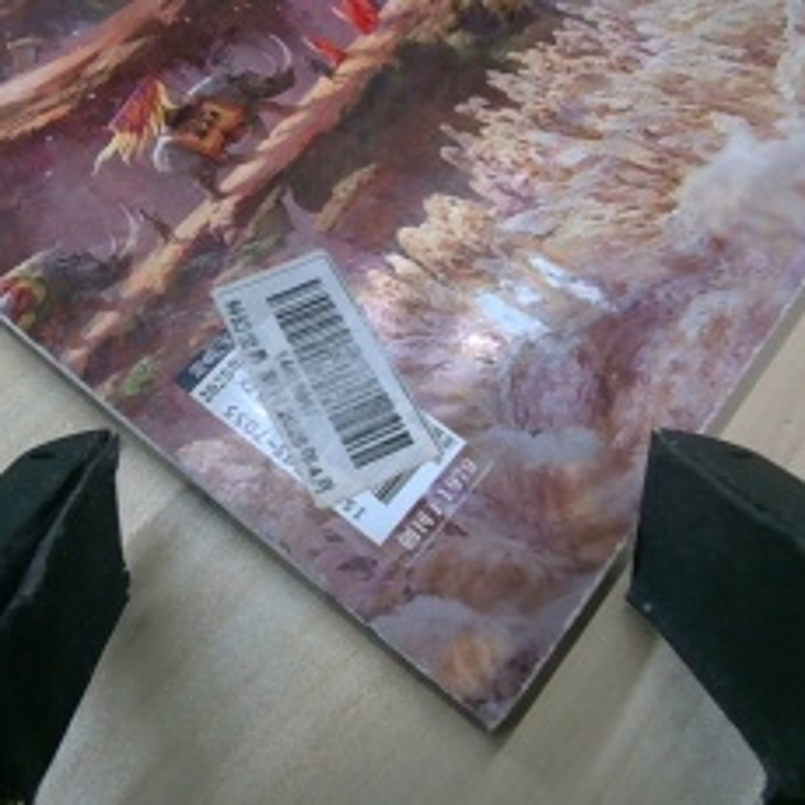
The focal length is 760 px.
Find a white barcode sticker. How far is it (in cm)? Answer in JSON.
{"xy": [330, 393], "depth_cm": 11.4}
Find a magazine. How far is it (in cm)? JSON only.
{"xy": [407, 243], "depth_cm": 12.5}
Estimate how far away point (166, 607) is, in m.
0.11
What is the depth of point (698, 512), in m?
0.08
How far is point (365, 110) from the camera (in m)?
0.14
